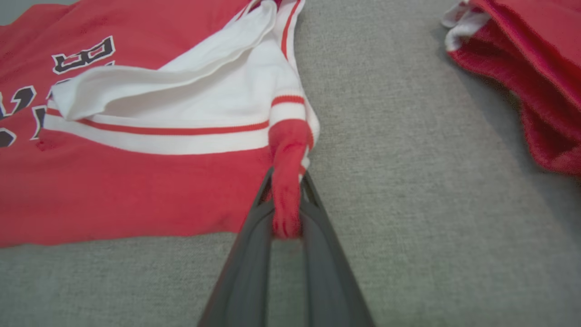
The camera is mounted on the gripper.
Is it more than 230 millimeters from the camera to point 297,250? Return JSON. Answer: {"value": false}
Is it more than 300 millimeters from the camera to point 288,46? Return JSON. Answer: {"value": false}
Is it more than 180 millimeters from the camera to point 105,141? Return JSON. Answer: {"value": false}
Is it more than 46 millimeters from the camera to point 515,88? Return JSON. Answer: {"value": true}
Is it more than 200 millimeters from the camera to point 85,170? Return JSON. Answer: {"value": false}
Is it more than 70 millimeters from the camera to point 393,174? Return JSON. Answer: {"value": true}
